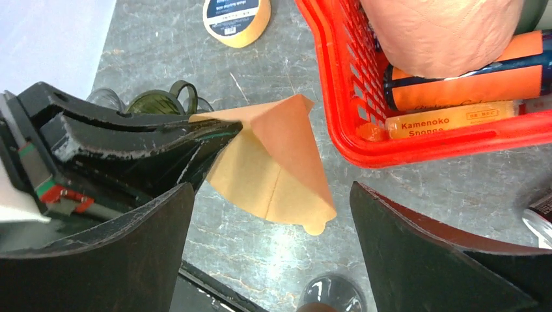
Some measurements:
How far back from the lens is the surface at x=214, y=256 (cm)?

Approximately 46.3 cm.

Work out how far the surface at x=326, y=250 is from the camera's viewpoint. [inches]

Approximately 15.5 in.

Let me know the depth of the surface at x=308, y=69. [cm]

Approximately 42.1 cm.

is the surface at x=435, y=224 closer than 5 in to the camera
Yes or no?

Yes.

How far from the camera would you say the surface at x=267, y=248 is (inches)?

Approximately 16.8 in.

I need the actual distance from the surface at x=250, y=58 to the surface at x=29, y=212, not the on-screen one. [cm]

Approximately 40.5 cm.

